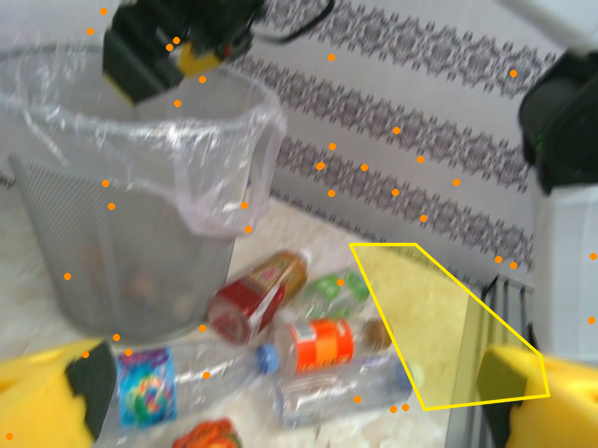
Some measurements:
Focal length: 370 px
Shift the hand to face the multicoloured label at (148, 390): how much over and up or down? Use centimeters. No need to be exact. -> 13 to the left, then 20 down
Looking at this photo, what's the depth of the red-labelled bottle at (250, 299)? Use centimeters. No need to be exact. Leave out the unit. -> 44
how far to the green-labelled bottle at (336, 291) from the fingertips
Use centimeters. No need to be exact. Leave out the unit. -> 41
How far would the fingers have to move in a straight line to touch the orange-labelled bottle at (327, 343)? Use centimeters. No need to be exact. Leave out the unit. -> 34
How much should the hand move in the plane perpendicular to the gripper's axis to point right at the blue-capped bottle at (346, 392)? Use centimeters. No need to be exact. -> 6 to the right, then 26 down
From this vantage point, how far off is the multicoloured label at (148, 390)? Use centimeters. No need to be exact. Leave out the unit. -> 32
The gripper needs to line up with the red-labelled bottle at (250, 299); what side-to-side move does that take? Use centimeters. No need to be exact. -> 5 to the left
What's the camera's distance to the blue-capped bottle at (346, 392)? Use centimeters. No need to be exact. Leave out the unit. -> 39
